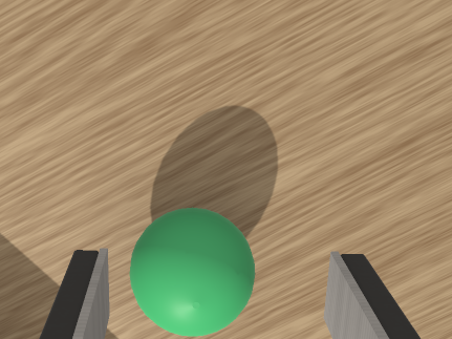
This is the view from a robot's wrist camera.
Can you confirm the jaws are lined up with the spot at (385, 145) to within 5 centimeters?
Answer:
no
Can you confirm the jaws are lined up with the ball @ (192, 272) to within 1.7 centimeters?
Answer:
no
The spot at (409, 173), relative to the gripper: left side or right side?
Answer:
Hmm, right.
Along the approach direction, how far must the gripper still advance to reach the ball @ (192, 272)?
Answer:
About 7.4 centimeters, forward only.
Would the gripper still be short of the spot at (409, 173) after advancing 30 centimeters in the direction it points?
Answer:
no
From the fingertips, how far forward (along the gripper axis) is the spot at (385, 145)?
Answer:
The spot at (385, 145): 13.1 centimeters.
